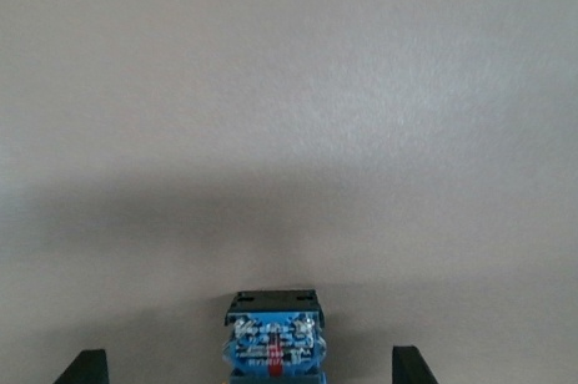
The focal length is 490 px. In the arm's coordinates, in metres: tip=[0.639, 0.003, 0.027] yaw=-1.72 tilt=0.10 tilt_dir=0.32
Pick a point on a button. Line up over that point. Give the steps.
Button: at (275, 364)
Spot straight below the gripper: (252, 349)
Error right in the image ≈ 0.008 m
Error up in the image ≈ -0.005 m
Image right, in the arm's axes = (cos(yaw), sin(yaw)) = (cos(-1.72), sin(-1.72)) = (-0.149, -0.989)
Image up, in the arm's axes = (-sin(yaw), cos(yaw)) = (0.989, -0.149)
Move = error right · image right + error up · image up = 0.008 · (-0.149, -0.989) + (-0.005) · (0.989, -0.149) = (-0.006, -0.007) m
Target = tip + move = (0.639, 0.003) + (-0.006, -0.007) = (0.633, -0.004) m
Distance to move = √((-0.006)² + (-0.007)²) = 0.009 m
Lined up already (within 0.02 m)? 0.009 < 0.02, so yes
